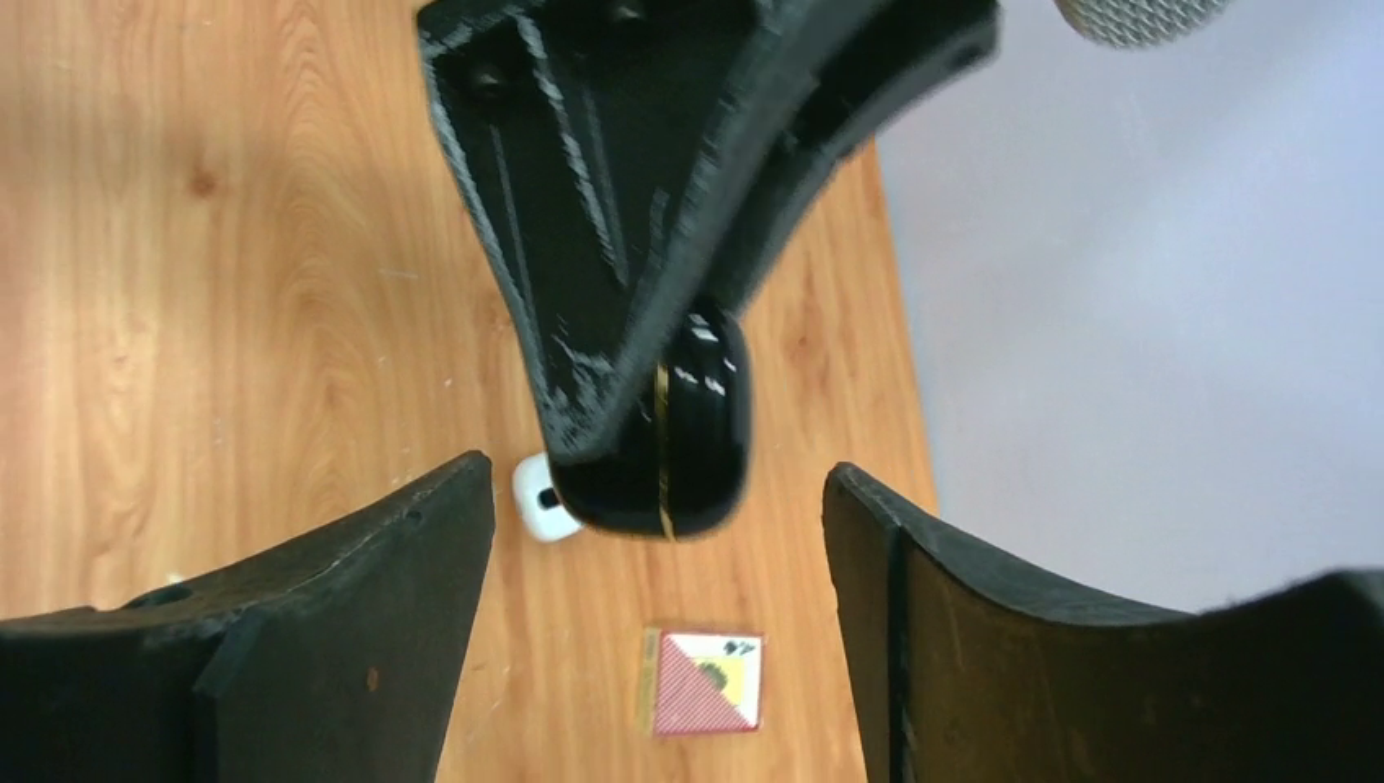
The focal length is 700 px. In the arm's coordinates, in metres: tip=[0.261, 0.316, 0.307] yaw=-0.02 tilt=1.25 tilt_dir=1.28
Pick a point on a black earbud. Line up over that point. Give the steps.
Black earbud: at (660, 490)
Spot straight below the gripper: (657, 472)
Gap right in the image ≈ -0.004 m
Gap up in the image ≈ -0.005 m
Image right, in the arm's axes = (cos(yaw), sin(yaw)) = (cos(-0.02), sin(-0.02)) = (1.000, -0.020)
Image up, in the arm's axes = (-sin(yaw), cos(yaw)) = (0.020, 1.000)
Move = gap right × image right + gap up × image up = -0.004 × (1.000, -0.020) + (-0.005) × (0.020, 1.000) = (-0.004, -0.005) m
Goal = tip + move = (0.261, 0.316) + (-0.004, -0.005) = (0.257, 0.311) m
Distance to move = √((-0.004)² + (-0.005)²) = 0.006 m
Lined up to begin with (within 0.02 m)? 0.006 < 0.02, so yes
